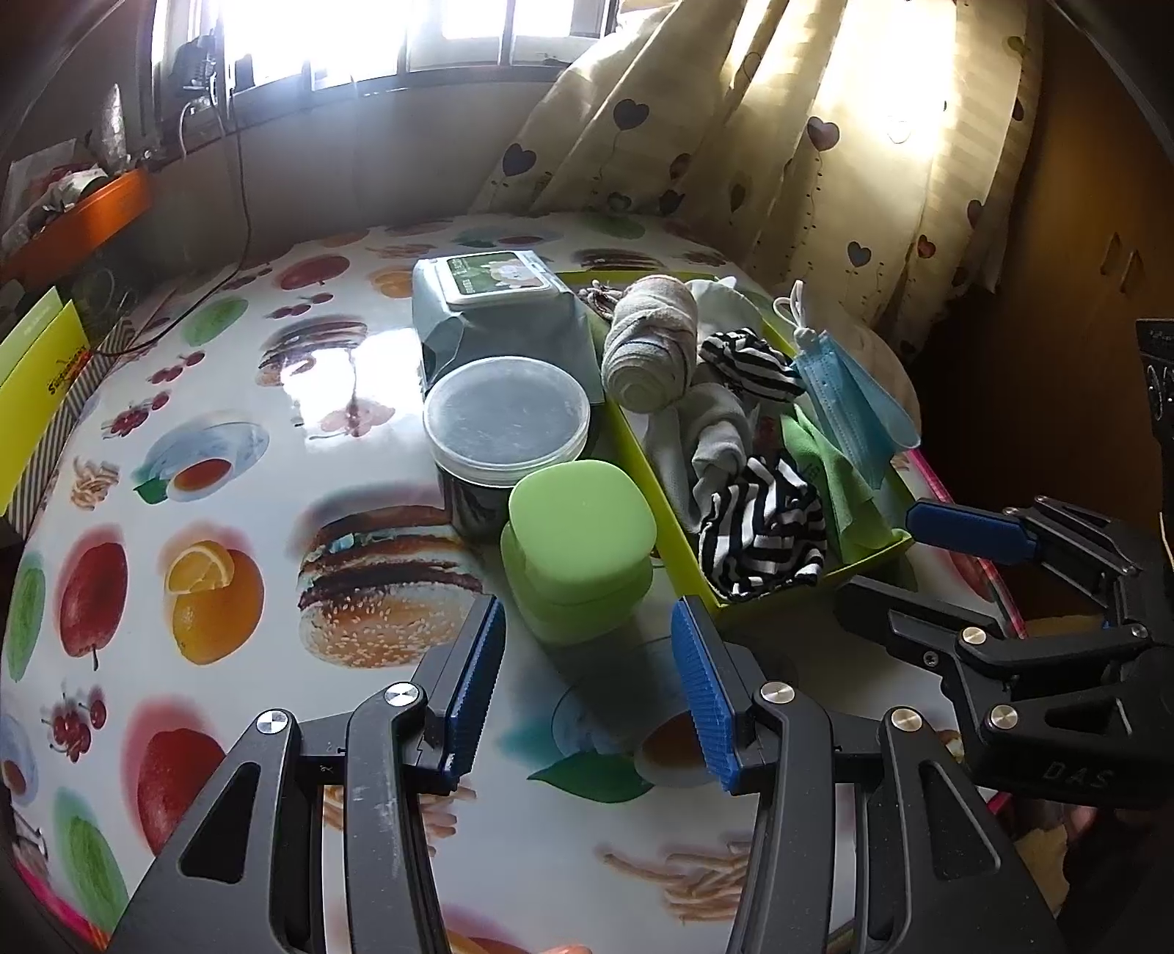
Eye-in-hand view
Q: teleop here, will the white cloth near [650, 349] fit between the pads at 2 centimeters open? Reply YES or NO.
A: NO
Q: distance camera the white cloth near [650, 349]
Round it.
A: About 20 centimeters.
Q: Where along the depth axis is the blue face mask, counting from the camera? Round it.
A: Depth: 20 centimeters.
